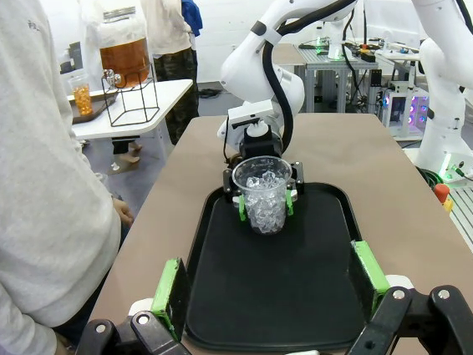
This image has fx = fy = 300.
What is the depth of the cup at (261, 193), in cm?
48.5
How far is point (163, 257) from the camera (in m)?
0.444
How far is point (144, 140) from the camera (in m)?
2.826
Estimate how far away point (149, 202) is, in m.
0.567
